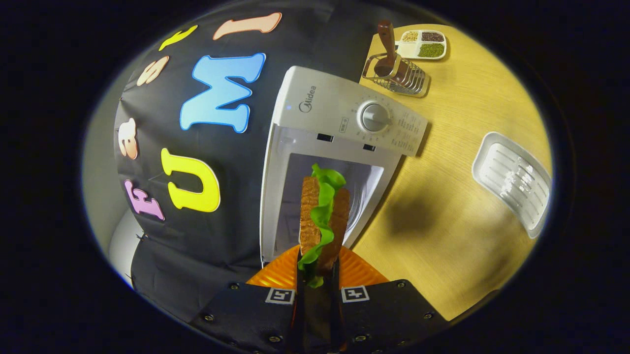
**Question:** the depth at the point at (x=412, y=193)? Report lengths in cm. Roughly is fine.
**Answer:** About 25 centimeters from the camera.

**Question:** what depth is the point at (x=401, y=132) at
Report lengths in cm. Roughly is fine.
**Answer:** It's roughly 20 centimeters from the lens.

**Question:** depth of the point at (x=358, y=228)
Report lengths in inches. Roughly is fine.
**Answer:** The camera is 14 inches from the point at (x=358, y=228).

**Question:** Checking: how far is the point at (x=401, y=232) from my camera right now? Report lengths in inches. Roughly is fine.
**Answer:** Roughly 10 inches from the viewpoint.

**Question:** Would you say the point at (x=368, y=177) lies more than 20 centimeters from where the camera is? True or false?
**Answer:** true

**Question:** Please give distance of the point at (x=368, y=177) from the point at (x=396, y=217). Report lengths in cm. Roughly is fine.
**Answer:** Just about 11 centimeters.

